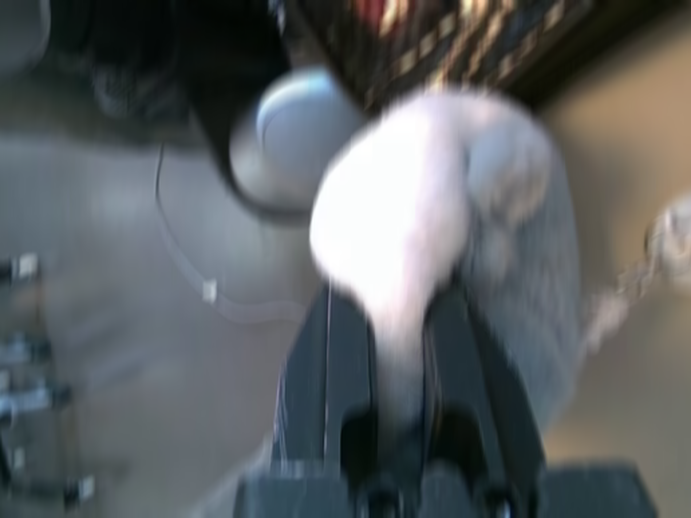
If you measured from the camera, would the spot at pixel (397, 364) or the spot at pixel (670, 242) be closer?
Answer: the spot at pixel (397, 364)
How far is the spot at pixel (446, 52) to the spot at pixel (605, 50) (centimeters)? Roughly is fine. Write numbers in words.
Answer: three centimetres
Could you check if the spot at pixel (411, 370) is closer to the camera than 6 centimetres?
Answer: nope
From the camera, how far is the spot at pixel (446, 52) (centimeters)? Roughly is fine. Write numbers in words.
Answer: twelve centimetres
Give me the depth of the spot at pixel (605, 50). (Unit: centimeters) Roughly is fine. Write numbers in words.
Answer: eleven centimetres
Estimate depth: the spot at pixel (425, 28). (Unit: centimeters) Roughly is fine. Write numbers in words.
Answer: twelve centimetres
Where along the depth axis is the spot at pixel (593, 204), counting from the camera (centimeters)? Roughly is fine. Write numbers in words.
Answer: twelve centimetres
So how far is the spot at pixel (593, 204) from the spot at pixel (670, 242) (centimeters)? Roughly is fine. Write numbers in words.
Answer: two centimetres
